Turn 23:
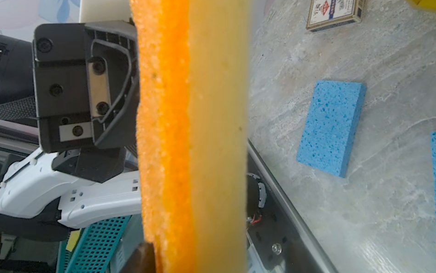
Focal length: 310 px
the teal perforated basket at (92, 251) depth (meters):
0.828
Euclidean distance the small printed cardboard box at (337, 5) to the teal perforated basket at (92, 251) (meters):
0.769
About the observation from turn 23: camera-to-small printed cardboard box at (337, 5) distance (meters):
0.459
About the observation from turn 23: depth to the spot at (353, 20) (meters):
0.445
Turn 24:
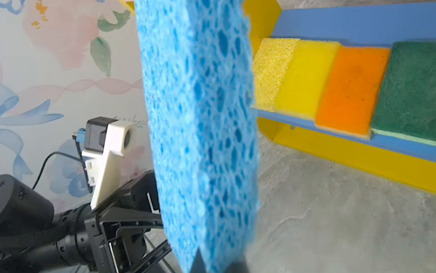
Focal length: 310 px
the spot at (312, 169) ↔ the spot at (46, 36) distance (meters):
0.564
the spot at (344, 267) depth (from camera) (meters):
0.484
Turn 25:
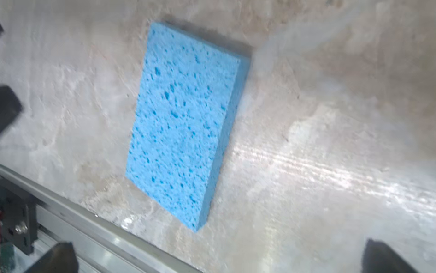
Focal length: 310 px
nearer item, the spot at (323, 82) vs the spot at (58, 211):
spot at (323, 82)
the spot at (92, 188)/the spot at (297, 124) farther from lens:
spot at (92, 188)
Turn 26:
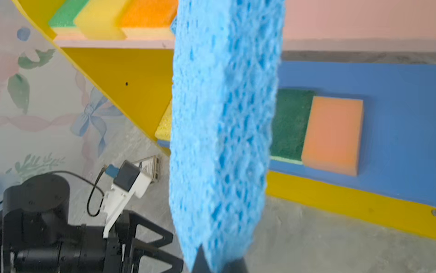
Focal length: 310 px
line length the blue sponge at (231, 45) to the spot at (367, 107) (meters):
0.458
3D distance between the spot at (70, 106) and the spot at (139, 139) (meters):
0.197
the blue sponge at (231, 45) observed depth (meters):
0.069
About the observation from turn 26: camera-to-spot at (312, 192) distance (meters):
0.584
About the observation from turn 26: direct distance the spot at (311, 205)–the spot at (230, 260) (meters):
0.521
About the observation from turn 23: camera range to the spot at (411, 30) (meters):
0.381
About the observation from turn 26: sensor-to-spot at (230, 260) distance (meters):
0.087
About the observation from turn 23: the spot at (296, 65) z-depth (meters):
0.527
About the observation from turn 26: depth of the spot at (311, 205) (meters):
0.576
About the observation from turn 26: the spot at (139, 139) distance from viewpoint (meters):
0.838
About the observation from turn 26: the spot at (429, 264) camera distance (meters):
0.483
